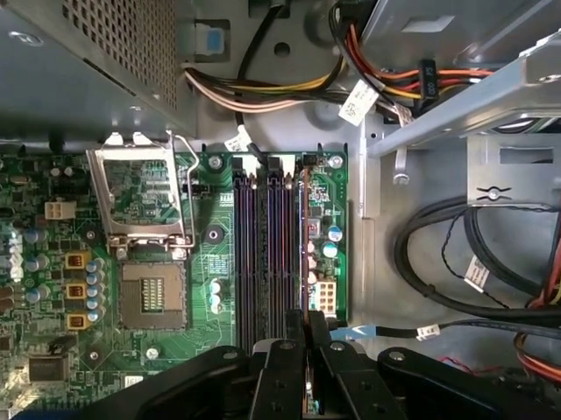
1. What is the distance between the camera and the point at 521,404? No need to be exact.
I'd estimate 8cm.
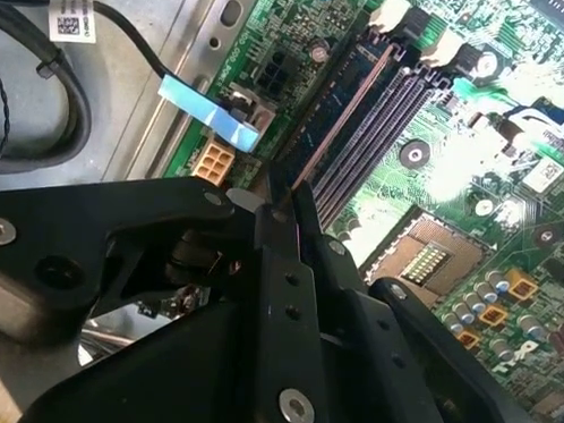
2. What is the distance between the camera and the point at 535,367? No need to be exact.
I'd estimate 24cm.
